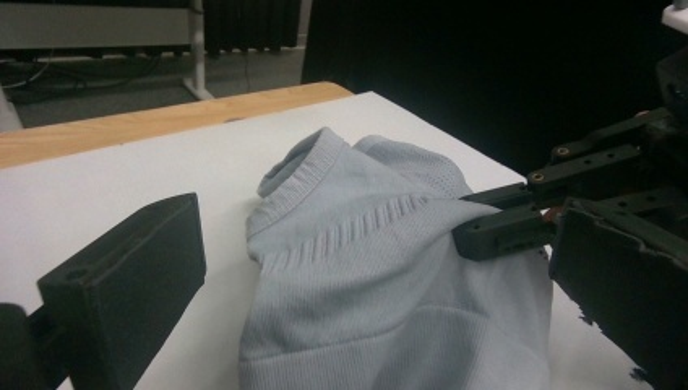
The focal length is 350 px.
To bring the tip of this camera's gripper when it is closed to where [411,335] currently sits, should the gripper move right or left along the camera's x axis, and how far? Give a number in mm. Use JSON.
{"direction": "right", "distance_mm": 22}

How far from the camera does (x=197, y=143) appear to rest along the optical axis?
384 millimetres

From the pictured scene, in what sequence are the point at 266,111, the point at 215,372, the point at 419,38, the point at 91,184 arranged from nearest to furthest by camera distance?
the point at 215,372, the point at 91,184, the point at 266,111, the point at 419,38

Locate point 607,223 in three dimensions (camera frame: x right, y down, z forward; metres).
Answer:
(0.056, 0.006, 0.074)

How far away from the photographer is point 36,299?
0.711 feet

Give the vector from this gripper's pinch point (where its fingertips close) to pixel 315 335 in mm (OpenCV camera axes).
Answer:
(-22, 52, 37)

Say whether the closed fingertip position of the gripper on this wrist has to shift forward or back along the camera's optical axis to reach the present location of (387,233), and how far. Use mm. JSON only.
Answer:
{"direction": "forward", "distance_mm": 50}

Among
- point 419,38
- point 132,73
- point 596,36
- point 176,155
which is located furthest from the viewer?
point 132,73

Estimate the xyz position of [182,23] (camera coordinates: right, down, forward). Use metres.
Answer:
(-0.714, -0.760, 1.546)

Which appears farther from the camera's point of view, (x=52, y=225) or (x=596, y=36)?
(x=596, y=36)

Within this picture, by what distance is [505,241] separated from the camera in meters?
0.168

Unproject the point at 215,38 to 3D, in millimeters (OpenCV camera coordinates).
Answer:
(-786, -959, 2134)

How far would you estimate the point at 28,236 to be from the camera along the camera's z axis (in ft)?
0.820

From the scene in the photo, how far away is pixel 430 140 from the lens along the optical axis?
510mm

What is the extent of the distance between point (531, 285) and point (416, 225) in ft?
0.227

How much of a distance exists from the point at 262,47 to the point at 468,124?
1913mm

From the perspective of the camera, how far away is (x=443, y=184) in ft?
0.663

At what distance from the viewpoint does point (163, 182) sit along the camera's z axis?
32.3 cm

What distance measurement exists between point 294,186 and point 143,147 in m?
0.250

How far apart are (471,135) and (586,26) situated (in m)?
0.318

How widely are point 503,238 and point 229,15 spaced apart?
7.724 feet

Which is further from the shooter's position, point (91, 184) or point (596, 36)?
point (596, 36)

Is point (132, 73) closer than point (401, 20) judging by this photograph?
No

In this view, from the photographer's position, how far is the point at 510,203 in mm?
180

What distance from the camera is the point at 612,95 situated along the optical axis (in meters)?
0.656

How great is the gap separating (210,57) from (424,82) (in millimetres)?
1681

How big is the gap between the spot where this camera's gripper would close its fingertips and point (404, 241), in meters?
0.051
